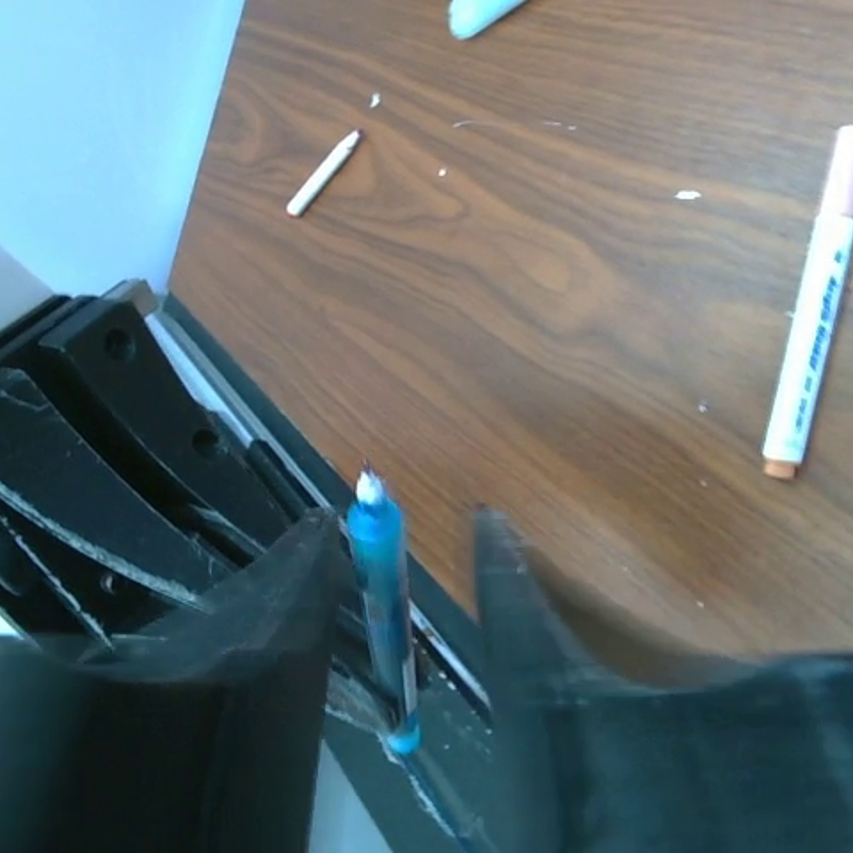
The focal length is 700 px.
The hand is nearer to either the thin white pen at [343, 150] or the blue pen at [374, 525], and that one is the blue pen.
